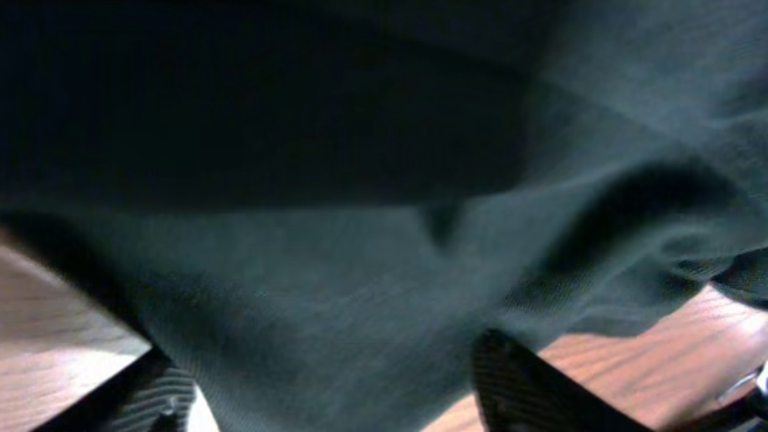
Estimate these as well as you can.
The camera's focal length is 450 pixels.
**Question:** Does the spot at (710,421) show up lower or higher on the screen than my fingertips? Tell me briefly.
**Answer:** The spot at (710,421) is lower in the picture.

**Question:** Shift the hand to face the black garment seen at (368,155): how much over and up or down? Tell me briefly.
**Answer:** 8 millimeters right and 41 millimeters up to line up with the black garment seen at (368,155).

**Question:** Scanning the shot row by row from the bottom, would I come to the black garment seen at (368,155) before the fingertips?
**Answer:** No.

